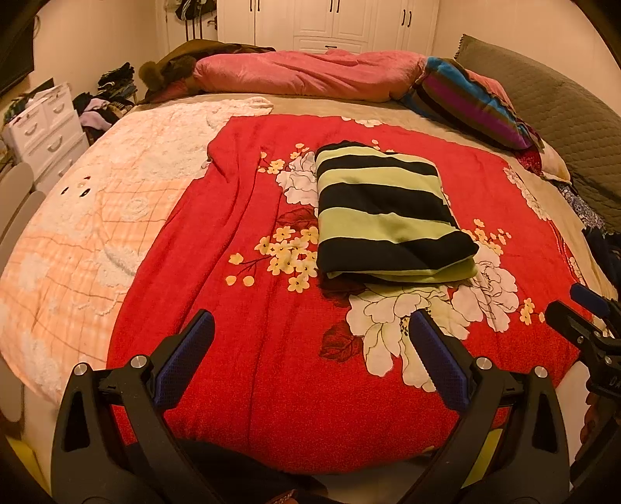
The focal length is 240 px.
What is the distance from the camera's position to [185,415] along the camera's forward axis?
16.0 centimetres

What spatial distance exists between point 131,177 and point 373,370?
557mm

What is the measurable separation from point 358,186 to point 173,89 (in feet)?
3.362

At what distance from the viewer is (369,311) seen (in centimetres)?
24.9

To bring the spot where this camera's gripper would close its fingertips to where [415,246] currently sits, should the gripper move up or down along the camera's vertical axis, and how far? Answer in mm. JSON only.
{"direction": "up", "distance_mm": 36}

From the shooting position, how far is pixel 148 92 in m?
0.745

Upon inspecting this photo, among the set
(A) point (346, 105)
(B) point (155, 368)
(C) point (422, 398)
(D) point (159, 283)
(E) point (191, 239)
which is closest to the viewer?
(B) point (155, 368)

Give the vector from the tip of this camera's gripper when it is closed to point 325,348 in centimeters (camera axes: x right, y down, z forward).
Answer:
(1.5, 6.5, 9.1)

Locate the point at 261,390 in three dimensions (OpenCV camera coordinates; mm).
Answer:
(-46, 133, 189)

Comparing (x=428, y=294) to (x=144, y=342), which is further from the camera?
(x=428, y=294)

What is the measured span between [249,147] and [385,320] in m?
0.394

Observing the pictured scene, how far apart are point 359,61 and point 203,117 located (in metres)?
0.610

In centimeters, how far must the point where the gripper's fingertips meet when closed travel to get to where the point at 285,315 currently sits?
11.7

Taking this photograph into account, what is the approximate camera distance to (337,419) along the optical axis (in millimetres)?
175

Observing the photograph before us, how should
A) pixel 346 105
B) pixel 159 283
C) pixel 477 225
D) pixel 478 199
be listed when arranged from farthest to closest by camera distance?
pixel 346 105 > pixel 478 199 > pixel 477 225 > pixel 159 283

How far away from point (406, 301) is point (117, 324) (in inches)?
13.34

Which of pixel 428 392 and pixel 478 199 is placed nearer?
pixel 428 392

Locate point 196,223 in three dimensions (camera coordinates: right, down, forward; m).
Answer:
(-0.163, -0.035, 0.315)

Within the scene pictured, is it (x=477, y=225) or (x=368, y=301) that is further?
(x=477, y=225)

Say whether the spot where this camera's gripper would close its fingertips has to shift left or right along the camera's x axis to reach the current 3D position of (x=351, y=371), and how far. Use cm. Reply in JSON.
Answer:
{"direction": "right", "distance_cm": 4.0}

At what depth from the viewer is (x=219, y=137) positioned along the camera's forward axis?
440 mm

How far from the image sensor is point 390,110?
73.9 centimetres

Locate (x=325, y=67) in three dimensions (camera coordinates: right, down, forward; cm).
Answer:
(5.4, -67.1, 70.5)

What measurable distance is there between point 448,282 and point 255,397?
262 millimetres

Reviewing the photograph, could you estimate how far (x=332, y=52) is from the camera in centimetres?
105.7

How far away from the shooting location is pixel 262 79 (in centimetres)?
71.3

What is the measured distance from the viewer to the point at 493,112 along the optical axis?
568 mm
